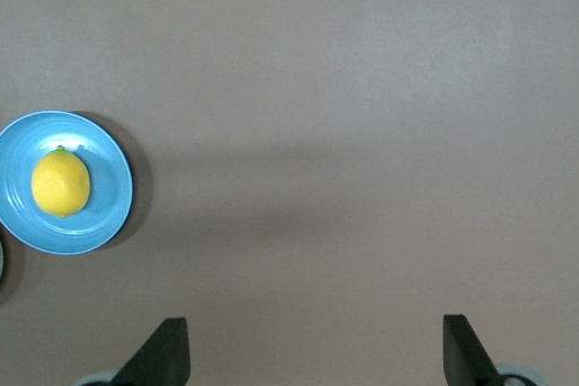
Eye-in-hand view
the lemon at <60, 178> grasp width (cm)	7.8
